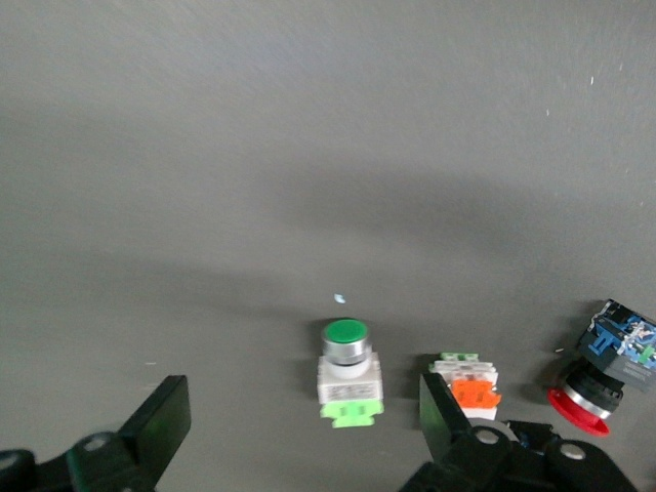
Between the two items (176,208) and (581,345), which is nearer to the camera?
(176,208)

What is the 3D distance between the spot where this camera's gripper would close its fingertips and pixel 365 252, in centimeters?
10.0

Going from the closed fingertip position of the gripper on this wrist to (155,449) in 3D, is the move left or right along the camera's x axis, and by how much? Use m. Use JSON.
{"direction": "left", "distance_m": 0.045}

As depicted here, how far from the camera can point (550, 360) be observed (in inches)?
10.38

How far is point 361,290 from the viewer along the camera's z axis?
0.25 m

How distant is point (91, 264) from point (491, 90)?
250mm

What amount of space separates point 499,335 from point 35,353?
12.16 inches

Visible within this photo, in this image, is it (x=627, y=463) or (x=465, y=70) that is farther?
(x=627, y=463)

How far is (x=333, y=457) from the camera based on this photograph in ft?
0.97

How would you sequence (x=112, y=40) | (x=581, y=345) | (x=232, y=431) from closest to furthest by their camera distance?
1. (x=112, y=40)
2. (x=581, y=345)
3. (x=232, y=431)

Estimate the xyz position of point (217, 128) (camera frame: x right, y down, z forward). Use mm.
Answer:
(-61, -65, 212)

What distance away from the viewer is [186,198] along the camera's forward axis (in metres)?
0.23

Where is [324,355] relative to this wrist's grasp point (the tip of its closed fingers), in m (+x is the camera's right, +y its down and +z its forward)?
(0.006, 0.001, 0.077)

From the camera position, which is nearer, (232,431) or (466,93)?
(466,93)

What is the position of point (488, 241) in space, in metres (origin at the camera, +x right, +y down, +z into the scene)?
(0.093, -0.005, 0.234)

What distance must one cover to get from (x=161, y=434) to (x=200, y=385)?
0.506 ft

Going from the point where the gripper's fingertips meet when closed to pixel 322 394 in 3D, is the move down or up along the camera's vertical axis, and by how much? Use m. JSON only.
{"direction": "down", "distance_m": 0.024}

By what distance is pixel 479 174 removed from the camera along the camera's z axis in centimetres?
22.0

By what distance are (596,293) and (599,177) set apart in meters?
0.07

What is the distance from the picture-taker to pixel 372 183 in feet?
0.73

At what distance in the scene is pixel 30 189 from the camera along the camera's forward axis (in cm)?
22.4

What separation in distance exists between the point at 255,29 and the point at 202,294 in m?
0.15

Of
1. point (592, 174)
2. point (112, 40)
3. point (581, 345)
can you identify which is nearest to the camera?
point (112, 40)

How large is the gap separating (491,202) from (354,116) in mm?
92

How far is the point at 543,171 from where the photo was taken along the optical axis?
21.9cm

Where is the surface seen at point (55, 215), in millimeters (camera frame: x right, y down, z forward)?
(-161, -20, 230)

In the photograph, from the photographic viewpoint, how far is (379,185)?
8.77 inches
